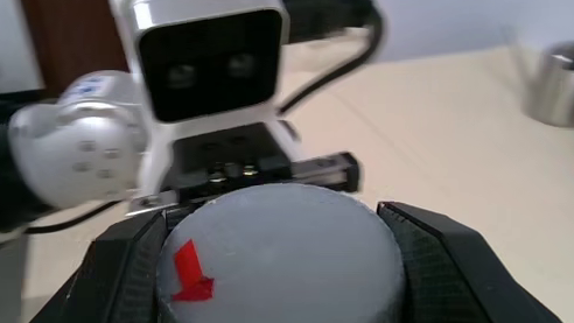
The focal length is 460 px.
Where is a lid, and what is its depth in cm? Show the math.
Location: (273, 278)
Edges: (158, 286), (403, 286)
Apparent span = 403 - 158 = 245 px
Real span ≈ 4.4 cm
Distance = focal length · real span / apparent span = 460 · 4.4 / 245 = 8.3 cm
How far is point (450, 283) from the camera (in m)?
0.070
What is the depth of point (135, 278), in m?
0.075
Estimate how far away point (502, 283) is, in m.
0.065
